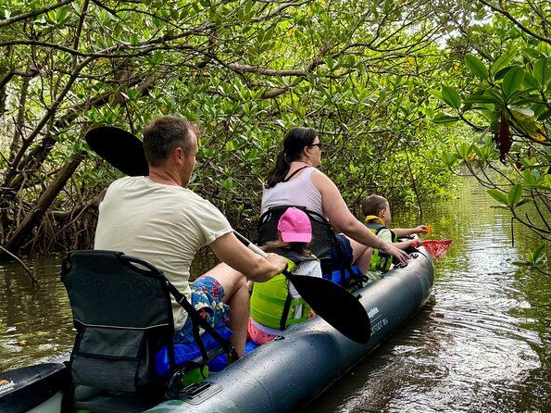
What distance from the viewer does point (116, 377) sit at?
2.33m

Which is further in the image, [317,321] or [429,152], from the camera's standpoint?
[429,152]

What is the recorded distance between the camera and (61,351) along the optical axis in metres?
4.38

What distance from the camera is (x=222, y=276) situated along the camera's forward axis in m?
2.92

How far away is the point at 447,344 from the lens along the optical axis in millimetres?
4065

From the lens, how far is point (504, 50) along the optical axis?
4.26m

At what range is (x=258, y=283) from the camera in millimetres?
3452

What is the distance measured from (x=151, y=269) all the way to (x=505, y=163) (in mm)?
1544

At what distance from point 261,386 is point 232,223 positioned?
723cm

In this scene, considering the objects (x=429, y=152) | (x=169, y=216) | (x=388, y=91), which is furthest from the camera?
(x=429, y=152)

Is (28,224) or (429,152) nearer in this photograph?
(28,224)

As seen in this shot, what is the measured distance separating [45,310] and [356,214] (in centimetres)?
957

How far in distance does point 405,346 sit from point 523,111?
2.41 m

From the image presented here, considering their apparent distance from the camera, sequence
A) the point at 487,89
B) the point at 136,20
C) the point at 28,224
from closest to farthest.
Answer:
the point at 487,89 < the point at 136,20 < the point at 28,224

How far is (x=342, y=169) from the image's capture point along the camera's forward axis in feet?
29.6

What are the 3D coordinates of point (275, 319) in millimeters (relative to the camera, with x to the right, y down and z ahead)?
(0, 669, 3449)

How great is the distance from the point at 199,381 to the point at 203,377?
0.15 ft

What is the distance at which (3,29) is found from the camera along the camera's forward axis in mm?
4869

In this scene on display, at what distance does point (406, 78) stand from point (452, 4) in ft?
6.30

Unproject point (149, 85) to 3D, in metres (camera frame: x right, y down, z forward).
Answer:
(-1.38, -1.33, 6.44)

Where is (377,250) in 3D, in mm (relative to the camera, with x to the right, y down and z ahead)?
(879, 379, 5033)

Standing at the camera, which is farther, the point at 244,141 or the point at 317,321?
the point at 244,141

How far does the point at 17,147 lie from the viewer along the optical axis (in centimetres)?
888
